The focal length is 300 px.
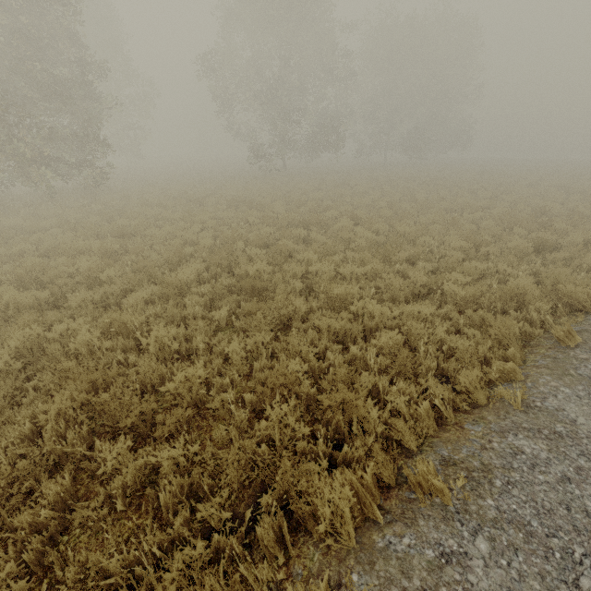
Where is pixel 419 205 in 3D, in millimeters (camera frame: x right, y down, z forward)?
(5914, -4287, 14070)

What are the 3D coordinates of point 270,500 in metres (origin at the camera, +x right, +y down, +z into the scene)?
(-0.23, 1.88, 2.71)

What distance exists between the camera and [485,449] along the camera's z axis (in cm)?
313

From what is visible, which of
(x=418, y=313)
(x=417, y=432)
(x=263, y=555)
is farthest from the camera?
(x=418, y=313)

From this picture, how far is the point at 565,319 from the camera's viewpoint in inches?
220

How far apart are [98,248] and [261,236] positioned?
197 inches

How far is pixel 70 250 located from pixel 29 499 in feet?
26.7

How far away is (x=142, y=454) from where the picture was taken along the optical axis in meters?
3.44

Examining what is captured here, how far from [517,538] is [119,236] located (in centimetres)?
1257

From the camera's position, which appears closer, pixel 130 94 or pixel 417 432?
pixel 417 432

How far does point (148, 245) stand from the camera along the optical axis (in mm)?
10242

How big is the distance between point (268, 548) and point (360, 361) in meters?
2.88

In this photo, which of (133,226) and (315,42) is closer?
(133,226)

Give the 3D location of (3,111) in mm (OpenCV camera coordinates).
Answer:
(-12896, -8129, 13039)

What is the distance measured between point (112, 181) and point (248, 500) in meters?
29.0

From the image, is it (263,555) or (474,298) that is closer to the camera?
(263,555)

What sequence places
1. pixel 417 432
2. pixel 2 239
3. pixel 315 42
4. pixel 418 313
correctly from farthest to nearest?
pixel 315 42 → pixel 2 239 → pixel 418 313 → pixel 417 432

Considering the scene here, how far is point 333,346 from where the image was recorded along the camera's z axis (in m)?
5.09

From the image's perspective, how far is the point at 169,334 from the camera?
5.03 m

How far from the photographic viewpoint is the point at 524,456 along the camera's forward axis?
2.99m
